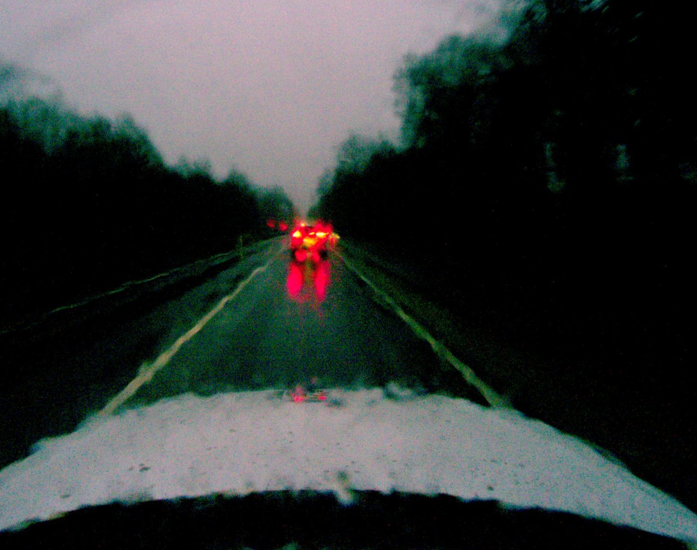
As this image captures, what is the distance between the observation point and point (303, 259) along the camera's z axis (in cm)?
1990

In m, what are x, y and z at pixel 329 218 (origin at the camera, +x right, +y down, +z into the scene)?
(-0.85, -2.54, 19.92)

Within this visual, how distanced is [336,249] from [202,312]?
13.0 metres

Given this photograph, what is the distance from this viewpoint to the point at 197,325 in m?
6.60

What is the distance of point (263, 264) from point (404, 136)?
21193 millimetres

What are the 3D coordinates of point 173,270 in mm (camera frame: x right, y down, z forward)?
(-6529, -147, 15987)

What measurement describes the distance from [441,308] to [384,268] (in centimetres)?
805

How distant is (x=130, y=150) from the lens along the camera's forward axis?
37740 mm

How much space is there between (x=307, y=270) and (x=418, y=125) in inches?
350

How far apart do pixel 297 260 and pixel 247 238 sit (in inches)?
756

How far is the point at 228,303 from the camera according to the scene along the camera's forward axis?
8.96m

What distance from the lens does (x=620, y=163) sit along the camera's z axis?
13877 mm

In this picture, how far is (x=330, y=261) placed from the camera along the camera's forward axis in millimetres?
20056

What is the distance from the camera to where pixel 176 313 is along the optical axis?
24.8 ft

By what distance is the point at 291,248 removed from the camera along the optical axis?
1984 centimetres

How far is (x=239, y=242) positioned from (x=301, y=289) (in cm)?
1931

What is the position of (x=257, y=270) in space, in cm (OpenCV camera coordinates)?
(-308, -12, 1480)

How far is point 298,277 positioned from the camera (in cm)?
1996

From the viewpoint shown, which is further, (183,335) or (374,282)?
(374,282)
